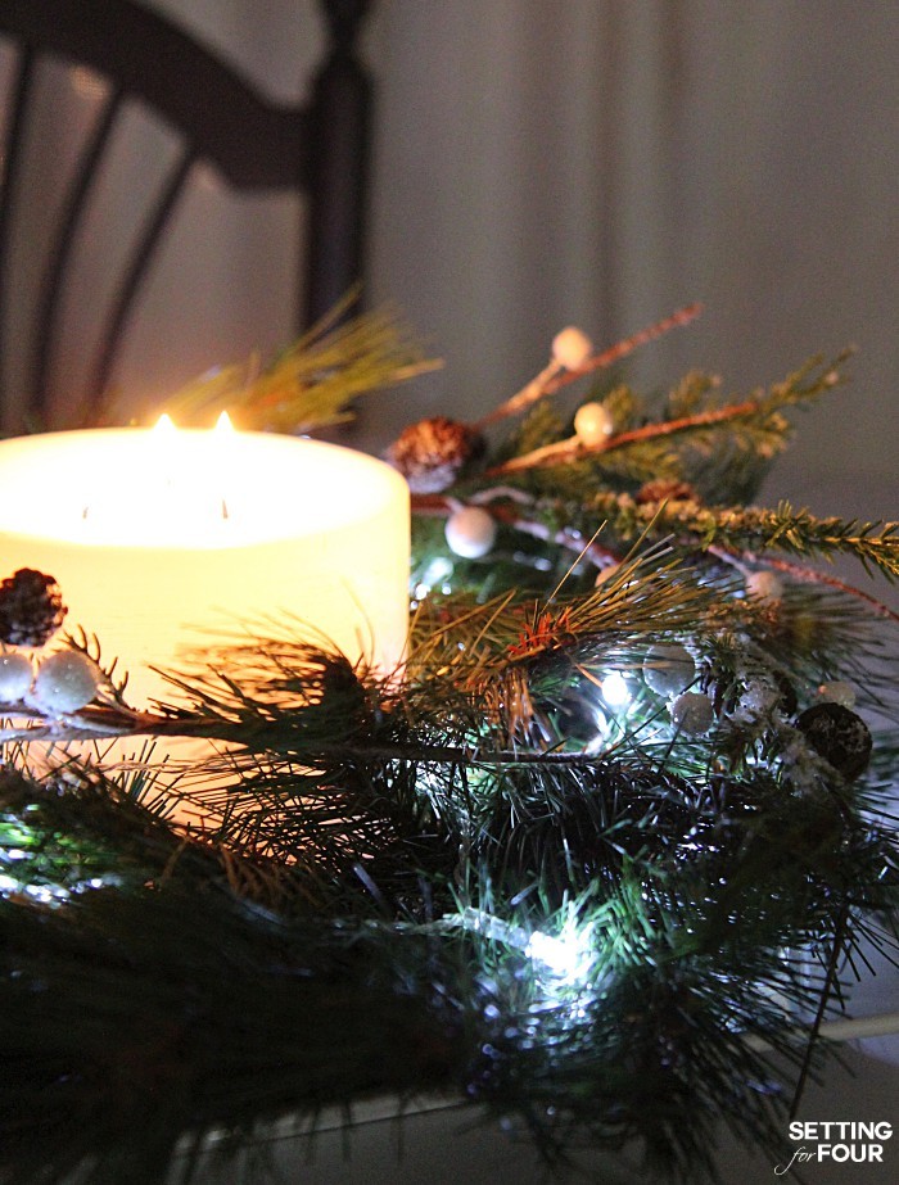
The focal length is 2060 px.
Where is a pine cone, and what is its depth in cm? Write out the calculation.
Position in the image: (433, 453)
Edges: (397, 469), (478, 434)
Apparent size = sqrt((478 - 397)**2 + (469 - 434)**2) = 88 px
Actual size ~ 2.9 cm
Depth = focal length * actual size / apparent size = 2060 * 2.9 / 88 = 67.9 cm
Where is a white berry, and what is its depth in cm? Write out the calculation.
Position in the image: (66, 682)
Edges: (34, 705), (95, 663)
Apparent size = sqrt((95 - 34)**2 + (705 - 663)**2) = 74 px
Actual size ~ 1.8 cm
Depth = focal length * actual size / apparent size = 2060 * 1.8 / 74 = 50.1 cm
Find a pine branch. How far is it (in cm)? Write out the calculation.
Position in the image: (694, 423)
Edges: (483, 474), (837, 381)
Apparent size = sqrt((837 - 483)**2 + (474 - 381)**2) = 366 px
Actual size ~ 12.1 cm
Depth = focal length * actual size / apparent size = 2060 * 12.1 / 366 = 68.1 cm
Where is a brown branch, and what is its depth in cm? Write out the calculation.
Position in the image: (619, 441)
Edges: (483, 474), (758, 405)
Apparent size = sqrt((758 - 483)**2 + (474 - 405)**2) = 284 px
Actual size ~ 9.3 cm
Depth = focal length * actual size / apparent size = 2060 * 9.3 / 284 = 67.5 cm
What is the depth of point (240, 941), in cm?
46.6
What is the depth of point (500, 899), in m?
0.50
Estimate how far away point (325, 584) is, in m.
0.53
